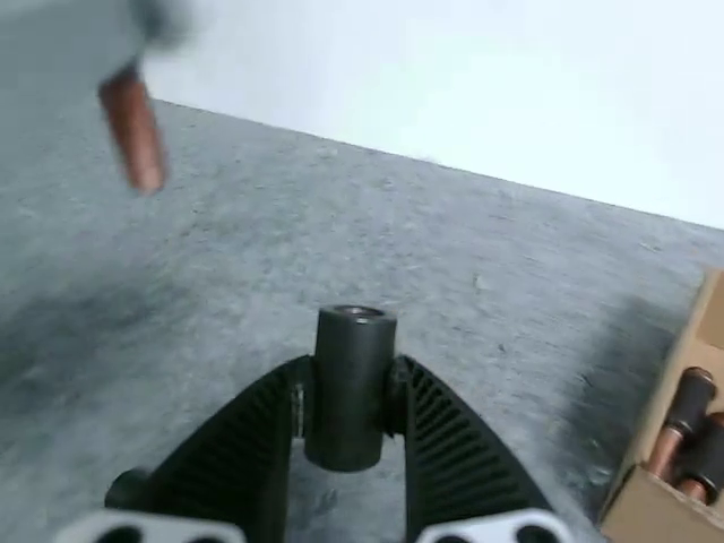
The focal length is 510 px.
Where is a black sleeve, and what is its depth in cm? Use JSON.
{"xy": [347, 382], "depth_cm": 11.6}
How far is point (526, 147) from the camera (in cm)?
44.3
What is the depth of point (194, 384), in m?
0.263
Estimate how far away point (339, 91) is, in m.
0.495
